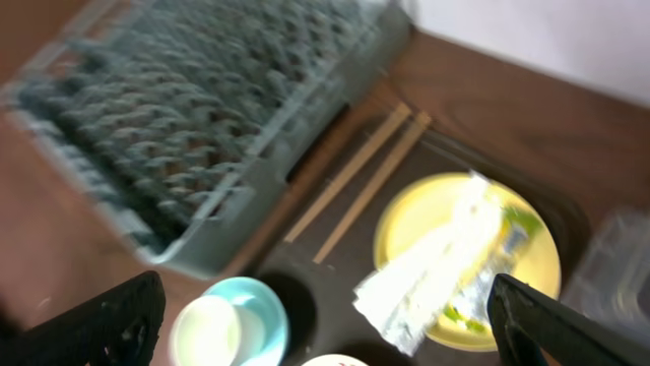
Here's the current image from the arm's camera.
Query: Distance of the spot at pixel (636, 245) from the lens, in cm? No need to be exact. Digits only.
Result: 33
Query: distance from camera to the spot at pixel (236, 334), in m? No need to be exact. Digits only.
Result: 0.31
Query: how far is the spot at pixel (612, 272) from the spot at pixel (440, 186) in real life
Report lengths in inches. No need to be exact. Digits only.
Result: 7
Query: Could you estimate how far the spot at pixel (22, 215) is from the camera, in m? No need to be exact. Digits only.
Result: 0.58
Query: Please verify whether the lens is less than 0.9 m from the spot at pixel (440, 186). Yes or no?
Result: Yes
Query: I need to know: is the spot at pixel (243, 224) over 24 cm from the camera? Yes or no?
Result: Yes
